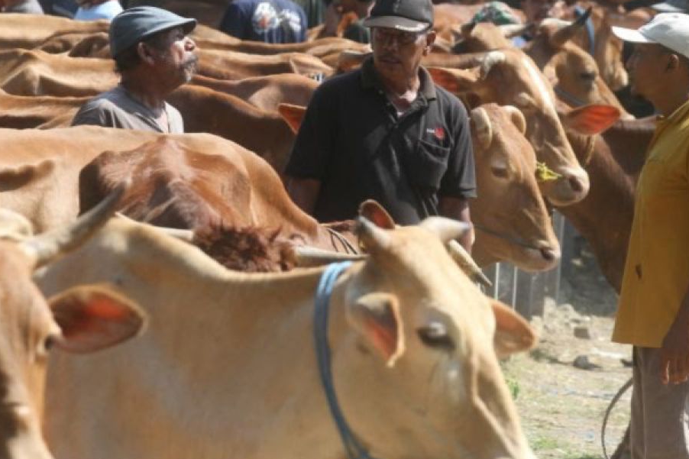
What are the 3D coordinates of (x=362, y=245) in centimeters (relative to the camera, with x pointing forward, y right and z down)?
(863, 5, 4)

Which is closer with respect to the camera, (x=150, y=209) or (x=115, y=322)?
(x=115, y=322)

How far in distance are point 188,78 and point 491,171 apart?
2699mm

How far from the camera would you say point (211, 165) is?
11441 millimetres

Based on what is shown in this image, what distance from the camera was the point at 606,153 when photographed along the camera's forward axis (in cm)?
1972

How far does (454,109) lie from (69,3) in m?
12.2

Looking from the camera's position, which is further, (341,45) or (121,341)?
(341,45)

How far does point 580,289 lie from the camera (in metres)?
27.3

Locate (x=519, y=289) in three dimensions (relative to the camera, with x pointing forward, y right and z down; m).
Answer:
(23.17, 1.21, 0.41)

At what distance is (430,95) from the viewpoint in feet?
43.7

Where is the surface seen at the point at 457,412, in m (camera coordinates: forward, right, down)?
(8.22, 0.28, 0.45)

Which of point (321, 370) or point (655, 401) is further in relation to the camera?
point (655, 401)

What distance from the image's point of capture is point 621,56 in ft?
98.7

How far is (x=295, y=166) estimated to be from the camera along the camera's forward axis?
43.5 ft

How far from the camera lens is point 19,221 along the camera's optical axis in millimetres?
8729

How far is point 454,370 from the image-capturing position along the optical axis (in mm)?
8191

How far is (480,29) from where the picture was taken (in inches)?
865

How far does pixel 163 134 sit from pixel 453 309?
3631 mm

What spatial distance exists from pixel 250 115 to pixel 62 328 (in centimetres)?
826

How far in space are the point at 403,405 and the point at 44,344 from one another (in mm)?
1120

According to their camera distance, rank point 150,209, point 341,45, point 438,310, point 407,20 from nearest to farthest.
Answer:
point 438,310 → point 150,209 → point 407,20 → point 341,45

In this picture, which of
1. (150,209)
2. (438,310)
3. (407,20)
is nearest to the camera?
(438,310)

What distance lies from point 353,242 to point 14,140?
1893mm
